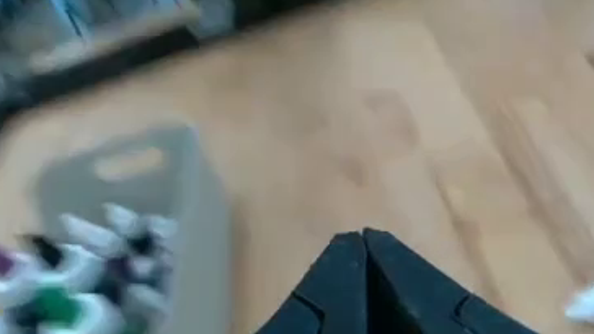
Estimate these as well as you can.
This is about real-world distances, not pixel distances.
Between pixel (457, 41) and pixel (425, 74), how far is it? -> roughly 5.1 centimetres
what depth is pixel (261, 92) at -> roughly 53.4 centimetres
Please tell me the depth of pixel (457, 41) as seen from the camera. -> roughly 47.8 centimetres
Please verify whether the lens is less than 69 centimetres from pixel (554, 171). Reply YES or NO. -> YES
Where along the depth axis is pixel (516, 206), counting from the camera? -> roughly 32.7 centimetres
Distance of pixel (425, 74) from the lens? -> roughly 46.1 centimetres
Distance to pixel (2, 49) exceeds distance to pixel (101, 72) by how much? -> roughly 287.3 centimetres
